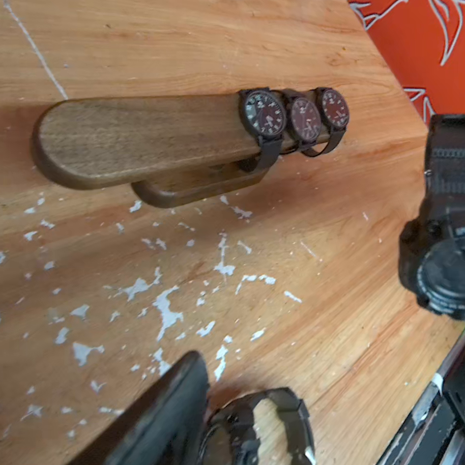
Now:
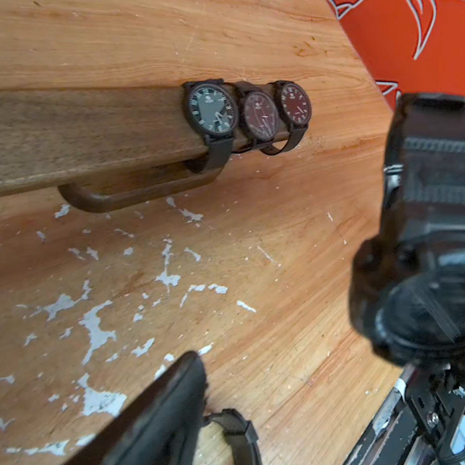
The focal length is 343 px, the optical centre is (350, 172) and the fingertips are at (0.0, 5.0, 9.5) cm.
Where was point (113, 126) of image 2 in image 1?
[184, 129]
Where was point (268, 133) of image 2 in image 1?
[312, 135]
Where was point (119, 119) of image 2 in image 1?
[188, 123]
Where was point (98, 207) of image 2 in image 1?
[166, 202]
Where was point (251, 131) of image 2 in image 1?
[297, 133]
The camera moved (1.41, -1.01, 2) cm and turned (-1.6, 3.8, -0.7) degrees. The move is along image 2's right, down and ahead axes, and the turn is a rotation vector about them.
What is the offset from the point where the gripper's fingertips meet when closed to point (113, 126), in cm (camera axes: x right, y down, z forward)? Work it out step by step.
In image 1: (184, 129)
Lens distortion: small
Corrected for the turn = (184, 129) rotated by (1.6, -3.8, 0.7) degrees = (155, 115)
Disparity in x = 155 - 113 = 42 px
Pixels from centre = 155 - 350 = -195 px
Depth = (focal length * move right - pixels from centre * move ahead) / disparity = (343 * 1.41 - (-195) * 2) / 42 = (483.63 - (-390)) / 42 = 873.63 / 42 = 20.8 cm
Right of the camera: about -14.5 cm
Down from the camera: about -2.6 cm
From the fingertips = (right, down, depth) - fingertips = (-14.5, -2.6, 20.8) - (0.0, 5.0, 9.5) = (-14.5, -7.6, 11.3) cm
Would the fingertips close on that exact spot? no
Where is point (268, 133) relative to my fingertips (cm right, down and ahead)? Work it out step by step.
In image 1: (312, 135)
Lens distortion: small
Corrected for the turn = (312, 135) rotated by (1.6, -3.8, 0.7) degrees = (289, 124)
Disparity in x = 289 - 268 = 21 px
Pixels from centre = 289 - 350 = -61 px
Depth = (focal length * move right - pixels from centre * move ahead) / disparity = (343 * 1.41 - (-61) * 2) / 21 = (483.63 - (-122)) / 21 = 605.63 / 21 = 28.8 cm
Right of the camera = (x - centre x) * depth / focal length = (268 - 350) * 28.8 / 343 = -6.9 cm
Down from the camera = (y - centre y) * depth / focal length = (133 - 172) * 28.8 / 343 = -3.3 cm
From the fingertips = (right, down, depth) - fingertips = (-6.9, -3.3, 28.8) - (0.0, 5.0, 9.5) = (-6.9, -8.3, 19.3) cm
Would the fingertips close on that exact spot? no
